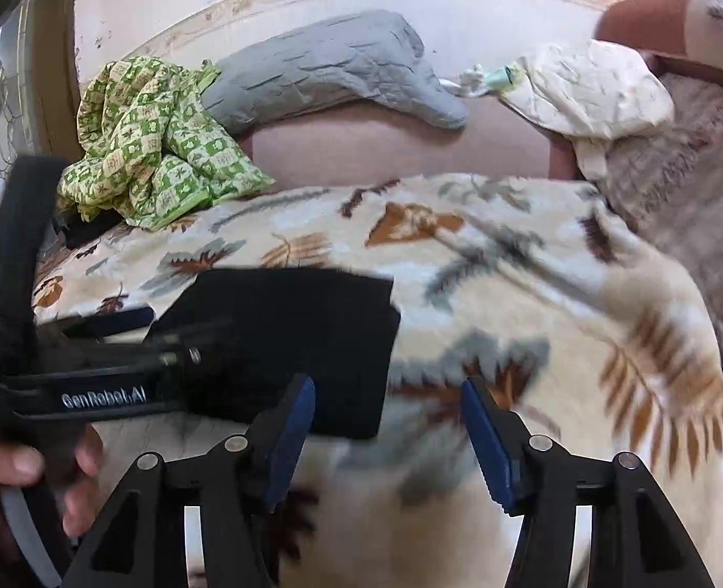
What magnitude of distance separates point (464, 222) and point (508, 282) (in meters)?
0.141

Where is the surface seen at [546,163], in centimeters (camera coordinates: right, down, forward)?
(36.1, -26.1, 52.0)

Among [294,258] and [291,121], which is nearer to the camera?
[294,258]

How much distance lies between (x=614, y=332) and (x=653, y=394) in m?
0.077

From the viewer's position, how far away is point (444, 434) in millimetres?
183

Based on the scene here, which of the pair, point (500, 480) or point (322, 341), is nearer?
point (500, 480)

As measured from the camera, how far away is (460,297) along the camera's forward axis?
29.1 cm

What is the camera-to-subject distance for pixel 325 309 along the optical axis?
28.1cm

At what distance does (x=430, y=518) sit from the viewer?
140mm

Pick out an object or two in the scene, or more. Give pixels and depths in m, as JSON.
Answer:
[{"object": "green checked cloth", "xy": [154, 148], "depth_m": 0.497}]

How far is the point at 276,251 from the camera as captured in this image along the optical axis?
0.404 meters

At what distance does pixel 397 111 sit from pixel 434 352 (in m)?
0.496

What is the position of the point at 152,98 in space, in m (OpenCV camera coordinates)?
(-0.453, -0.411, 0.479)

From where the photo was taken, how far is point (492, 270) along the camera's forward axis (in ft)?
1.031

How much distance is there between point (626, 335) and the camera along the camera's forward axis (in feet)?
0.673

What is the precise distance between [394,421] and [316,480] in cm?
6.3

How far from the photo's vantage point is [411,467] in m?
0.167
